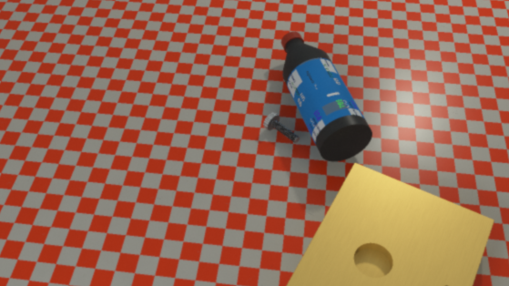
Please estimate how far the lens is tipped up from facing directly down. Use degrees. 39°
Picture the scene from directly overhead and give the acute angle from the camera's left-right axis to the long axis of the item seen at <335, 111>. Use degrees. 73°
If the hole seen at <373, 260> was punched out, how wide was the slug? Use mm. 39mm
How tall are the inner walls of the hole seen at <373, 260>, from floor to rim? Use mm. 13mm
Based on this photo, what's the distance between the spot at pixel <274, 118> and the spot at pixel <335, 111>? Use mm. 91mm
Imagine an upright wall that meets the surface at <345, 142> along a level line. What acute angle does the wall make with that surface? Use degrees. 0°
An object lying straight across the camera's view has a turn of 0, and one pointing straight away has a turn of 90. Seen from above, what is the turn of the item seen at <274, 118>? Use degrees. 45°
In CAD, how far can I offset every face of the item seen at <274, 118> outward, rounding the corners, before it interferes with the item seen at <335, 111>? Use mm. 14mm
